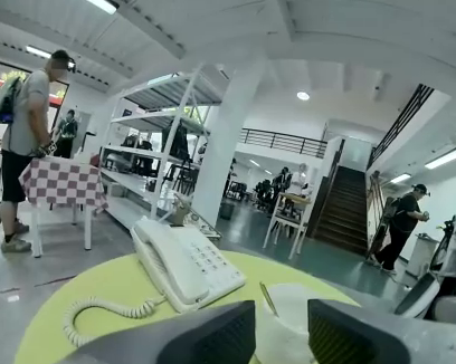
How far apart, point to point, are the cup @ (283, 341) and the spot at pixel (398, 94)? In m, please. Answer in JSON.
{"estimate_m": 6.61}
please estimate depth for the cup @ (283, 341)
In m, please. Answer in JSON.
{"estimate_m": 0.11}
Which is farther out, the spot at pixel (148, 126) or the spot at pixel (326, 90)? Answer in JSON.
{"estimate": "spot at pixel (326, 90)"}
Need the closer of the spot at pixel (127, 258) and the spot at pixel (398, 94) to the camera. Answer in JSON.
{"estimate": "spot at pixel (127, 258)"}
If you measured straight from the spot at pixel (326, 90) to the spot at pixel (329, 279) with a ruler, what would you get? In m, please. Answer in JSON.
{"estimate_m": 6.40}
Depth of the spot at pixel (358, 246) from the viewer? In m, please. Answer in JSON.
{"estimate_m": 2.58}
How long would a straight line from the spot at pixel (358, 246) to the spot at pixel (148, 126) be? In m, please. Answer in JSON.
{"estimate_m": 4.30}
